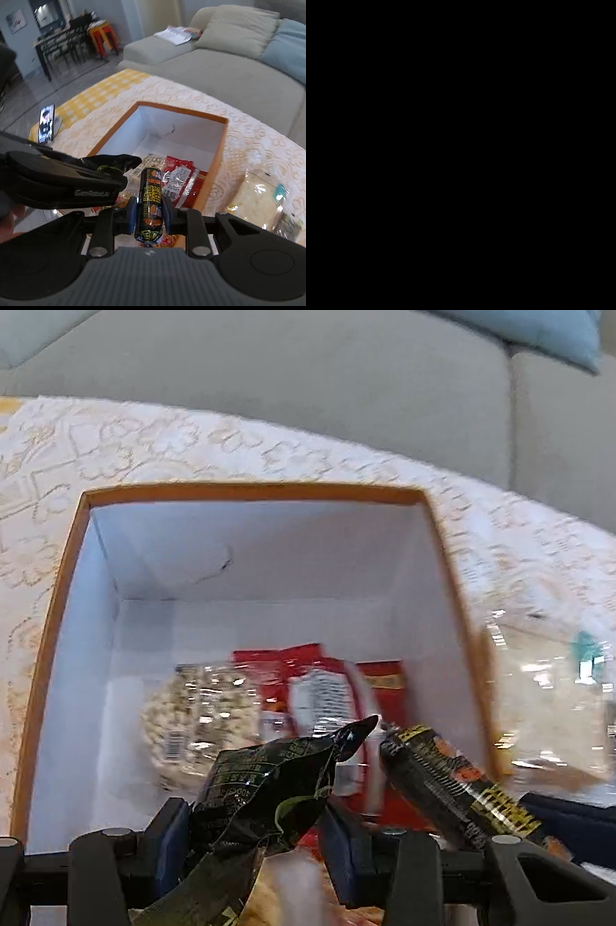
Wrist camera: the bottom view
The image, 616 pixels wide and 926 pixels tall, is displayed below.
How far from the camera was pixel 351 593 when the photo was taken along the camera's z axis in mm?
393

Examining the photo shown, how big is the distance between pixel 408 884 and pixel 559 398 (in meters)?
0.775

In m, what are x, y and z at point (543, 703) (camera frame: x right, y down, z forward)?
(0.166, 0.055, 0.337)

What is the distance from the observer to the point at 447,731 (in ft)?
0.910

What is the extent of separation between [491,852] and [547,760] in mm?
261

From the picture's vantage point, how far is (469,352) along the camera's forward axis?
700mm

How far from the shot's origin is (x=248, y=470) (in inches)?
19.14

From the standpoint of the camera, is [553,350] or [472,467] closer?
[472,467]

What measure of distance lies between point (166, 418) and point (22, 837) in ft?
1.546

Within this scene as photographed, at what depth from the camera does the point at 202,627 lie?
0.371m

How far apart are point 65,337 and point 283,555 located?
0.650 meters

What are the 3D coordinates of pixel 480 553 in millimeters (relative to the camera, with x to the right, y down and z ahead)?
(154, -60, 449)

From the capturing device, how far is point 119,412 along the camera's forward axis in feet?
1.758

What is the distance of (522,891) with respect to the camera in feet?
0.235

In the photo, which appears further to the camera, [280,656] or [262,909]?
[280,656]

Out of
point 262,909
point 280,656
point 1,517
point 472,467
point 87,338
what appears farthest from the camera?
point 87,338

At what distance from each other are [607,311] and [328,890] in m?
1.141

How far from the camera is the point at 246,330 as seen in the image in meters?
0.674

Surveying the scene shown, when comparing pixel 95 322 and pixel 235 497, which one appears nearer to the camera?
pixel 235 497

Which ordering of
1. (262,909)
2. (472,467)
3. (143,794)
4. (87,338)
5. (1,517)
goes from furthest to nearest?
(87,338) > (472,467) > (1,517) > (143,794) > (262,909)

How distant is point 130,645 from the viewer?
35.8 cm

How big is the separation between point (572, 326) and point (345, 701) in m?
0.793

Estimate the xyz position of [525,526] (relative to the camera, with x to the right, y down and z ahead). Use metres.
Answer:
(0.215, -0.095, 0.482)
